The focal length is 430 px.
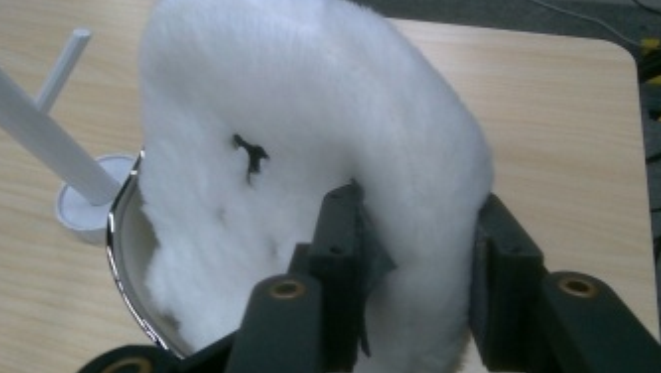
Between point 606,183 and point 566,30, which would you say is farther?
point 566,30

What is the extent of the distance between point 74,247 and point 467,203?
268 mm

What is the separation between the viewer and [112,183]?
275mm

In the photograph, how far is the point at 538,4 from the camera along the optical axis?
1.270m

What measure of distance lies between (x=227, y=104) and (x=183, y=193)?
5.1 cm

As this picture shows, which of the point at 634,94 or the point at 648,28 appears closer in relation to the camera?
the point at 634,94

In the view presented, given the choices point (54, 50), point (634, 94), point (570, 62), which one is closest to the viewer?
point (634, 94)

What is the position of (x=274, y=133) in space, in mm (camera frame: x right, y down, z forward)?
(-13, -12, 101)

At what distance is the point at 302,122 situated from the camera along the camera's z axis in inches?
3.70

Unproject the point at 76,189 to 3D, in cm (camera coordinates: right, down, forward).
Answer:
(-14.8, 0.2, 26.5)

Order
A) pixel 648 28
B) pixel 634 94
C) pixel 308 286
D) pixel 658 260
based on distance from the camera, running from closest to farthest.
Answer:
pixel 308 286, pixel 634 94, pixel 658 260, pixel 648 28

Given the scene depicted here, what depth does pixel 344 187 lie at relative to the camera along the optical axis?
97 millimetres

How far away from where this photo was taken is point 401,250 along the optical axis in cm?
8.7

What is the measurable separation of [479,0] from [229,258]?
141.4cm

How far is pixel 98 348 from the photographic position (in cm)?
23.9

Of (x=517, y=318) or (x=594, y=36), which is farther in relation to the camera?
(x=594, y=36)

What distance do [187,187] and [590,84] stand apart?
11.20 inches

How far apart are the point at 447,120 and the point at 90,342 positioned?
238 millimetres

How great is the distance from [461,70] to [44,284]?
306mm

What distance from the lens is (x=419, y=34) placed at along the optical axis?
1.129 feet

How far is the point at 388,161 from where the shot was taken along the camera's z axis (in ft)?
0.279

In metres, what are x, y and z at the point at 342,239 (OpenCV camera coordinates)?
(0.002, 0.009, 0.077)

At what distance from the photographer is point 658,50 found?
1.101m
